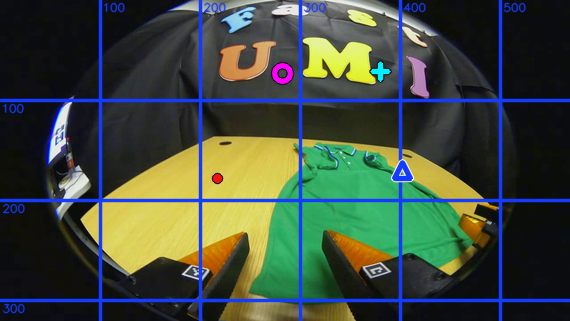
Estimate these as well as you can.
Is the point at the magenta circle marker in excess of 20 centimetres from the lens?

yes

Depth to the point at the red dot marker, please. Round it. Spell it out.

thirty centimetres

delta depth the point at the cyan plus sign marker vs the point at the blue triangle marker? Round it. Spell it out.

eleven centimetres

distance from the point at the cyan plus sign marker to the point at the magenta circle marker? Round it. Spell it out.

fifty-one centimetres

